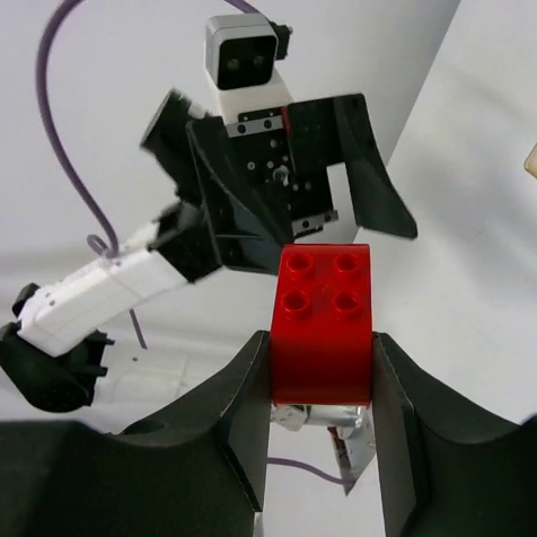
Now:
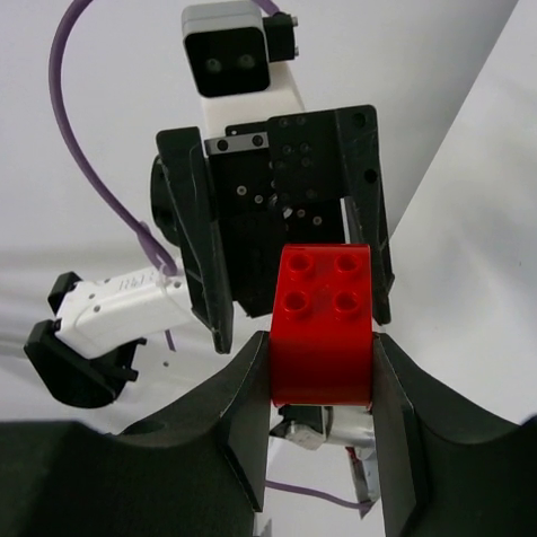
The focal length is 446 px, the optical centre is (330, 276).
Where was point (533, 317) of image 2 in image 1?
[490, 281]
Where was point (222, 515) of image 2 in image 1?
on the gripper
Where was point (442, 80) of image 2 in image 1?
[401, 64]
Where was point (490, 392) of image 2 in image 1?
[454, 356]
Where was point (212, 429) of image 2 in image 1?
on the gripper
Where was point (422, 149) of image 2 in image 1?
[385, 133]
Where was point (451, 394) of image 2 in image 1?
on the gripper
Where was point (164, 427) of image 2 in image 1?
on the gripper
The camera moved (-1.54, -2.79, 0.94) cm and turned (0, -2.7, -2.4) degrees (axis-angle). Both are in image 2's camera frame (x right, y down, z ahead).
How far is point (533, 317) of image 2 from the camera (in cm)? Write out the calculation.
Same point in image 1: (490, 281)
Lens distortion: small
With the camera's turn undone = (490, 281) rotated by (0, 2.7, 2.4) degrees = (514, 288)
Disparity in y = 288 - 317 = -29 px
Pixels from centre = 288 - 276 = 12 px
Depth = (focal length · move down - pixels from centre · move ahead) / disparity = (446 · (-2.79) - 12 · 0.94) / (-29) = (-1244.34 - 11.28) / (-29) = -1255.62 / (-29) = 43.3 cm
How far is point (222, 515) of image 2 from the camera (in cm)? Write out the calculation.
Same point in image 1: it moves with the camera, so can't triangulate
Depth ≈ 7.2 cm
